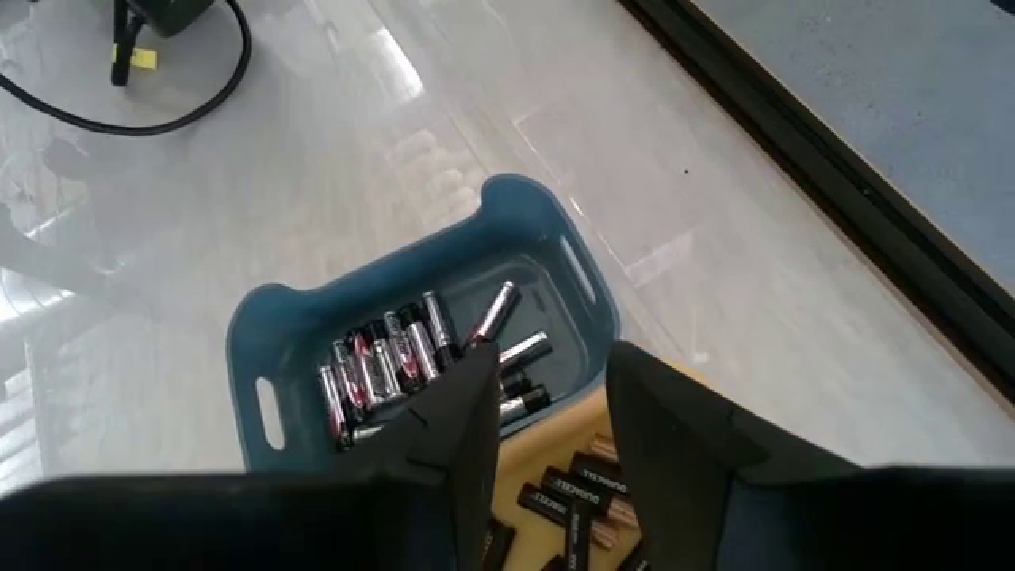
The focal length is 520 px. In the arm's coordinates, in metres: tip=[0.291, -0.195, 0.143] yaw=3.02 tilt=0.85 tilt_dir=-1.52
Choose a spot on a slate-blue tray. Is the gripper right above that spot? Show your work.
Slate-blue tray: pixel (302, 318)
Going straight down, the gripper lands at: (586, 460)
Offset right in the image ≈ -0.131 m
Offset up in the image ≈ 0.067 m
Image right, in the arm's axes = (cos(yaw), sin(yaw)) = (cos(3.02), sin(3.02)) = (-0.993, 0.121)
Image up, in the arm's axes = (-sin(yaw), cos(yaw)) = (-0.121, -0.993)
Move = offset right * image right + offset up * image up = -0.131 * (-0.993, 0.121) + 0.067 * (-0.121, -0.993) = (0.122, -0.082) m
Target = tip + move = (0.291, -0.195) + (0.122, -0.082) = (0.413, -0.277) m
Distance to move = sqrt(0.122^2 + (-0.082)^2) = 0.147 m
Lined up (within 0.02 m)? 0.147 >= 0.02, so no
